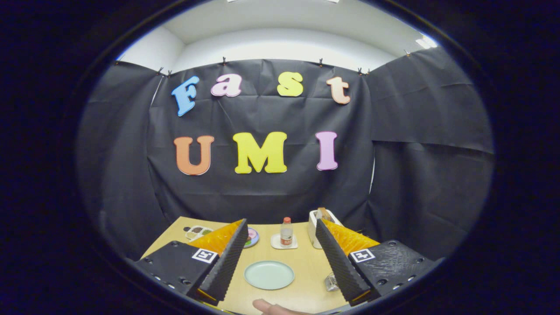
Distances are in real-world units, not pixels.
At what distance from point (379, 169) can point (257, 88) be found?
1132 mm

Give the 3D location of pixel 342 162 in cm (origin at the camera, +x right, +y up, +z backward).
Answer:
(42.9, -1.0, -97.8)

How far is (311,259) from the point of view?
0.49 m

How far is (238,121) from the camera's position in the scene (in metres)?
0.86

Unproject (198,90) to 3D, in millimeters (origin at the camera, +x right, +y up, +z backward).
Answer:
(-638, 606, -776)

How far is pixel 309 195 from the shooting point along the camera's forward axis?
3.162ft

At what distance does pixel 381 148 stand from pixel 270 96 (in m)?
0.92

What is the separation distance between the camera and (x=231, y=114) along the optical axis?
845mm

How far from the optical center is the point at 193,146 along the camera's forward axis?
2.708 ft

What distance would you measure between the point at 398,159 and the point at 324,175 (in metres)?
0.56

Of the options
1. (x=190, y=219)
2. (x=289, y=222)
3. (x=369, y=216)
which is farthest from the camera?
(x=369, y=216)

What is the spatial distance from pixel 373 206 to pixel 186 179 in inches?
57.61

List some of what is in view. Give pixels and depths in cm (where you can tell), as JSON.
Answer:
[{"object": "counter", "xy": [306, 262], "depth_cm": 47.2}, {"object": "plate", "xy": [269, 274]}]

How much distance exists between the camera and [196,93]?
0.78m

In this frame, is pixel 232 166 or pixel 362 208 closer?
pixel 232 166

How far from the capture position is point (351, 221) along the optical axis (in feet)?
3.29

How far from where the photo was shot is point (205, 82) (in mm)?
775

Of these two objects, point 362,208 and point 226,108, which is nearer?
point 226,108
